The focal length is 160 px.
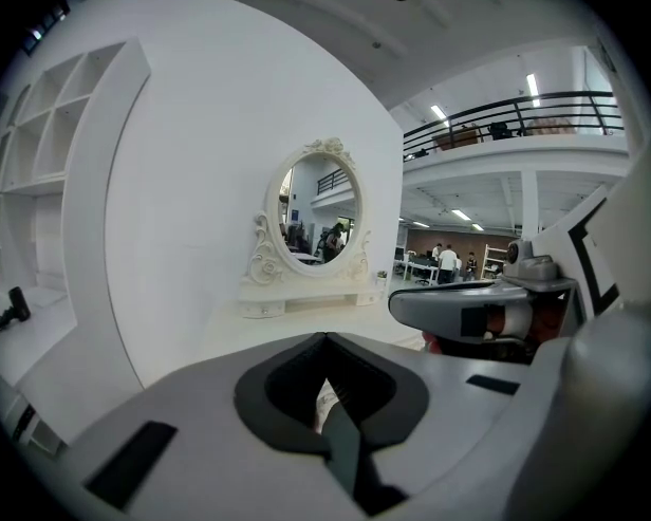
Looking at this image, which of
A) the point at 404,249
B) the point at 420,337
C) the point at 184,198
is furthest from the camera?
the point at 404,249

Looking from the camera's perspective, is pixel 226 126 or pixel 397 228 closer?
pixel 226 126

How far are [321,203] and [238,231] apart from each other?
0.421 meters

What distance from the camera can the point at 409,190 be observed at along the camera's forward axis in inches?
142.83

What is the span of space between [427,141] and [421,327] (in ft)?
12.780

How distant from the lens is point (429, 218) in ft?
15.670

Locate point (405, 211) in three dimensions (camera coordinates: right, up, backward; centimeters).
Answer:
(256.7, 155.3, -469.2)

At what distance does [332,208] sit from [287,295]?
49.0 cm

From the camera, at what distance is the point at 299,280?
2.490 feet

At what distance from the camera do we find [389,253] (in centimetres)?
105.0

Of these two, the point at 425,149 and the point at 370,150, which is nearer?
the point at 370,150

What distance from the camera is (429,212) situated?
4.458m

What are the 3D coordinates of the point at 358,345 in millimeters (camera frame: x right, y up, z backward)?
(19, -48, -83)

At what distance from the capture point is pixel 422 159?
2370mm

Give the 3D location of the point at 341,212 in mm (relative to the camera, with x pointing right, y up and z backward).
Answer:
(89, 259, -840)

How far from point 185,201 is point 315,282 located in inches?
27.30

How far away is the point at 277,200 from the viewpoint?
0.637 metres

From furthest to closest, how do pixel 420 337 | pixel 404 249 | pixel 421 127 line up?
pixel 404 249 → pixel 421 127 → pixel 420 337

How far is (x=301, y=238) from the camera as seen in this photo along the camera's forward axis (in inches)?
29.64

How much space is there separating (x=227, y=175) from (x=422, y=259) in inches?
229.13

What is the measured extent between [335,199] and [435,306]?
0.800m

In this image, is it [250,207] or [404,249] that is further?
[404,249]

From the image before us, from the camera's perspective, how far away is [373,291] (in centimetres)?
84.1
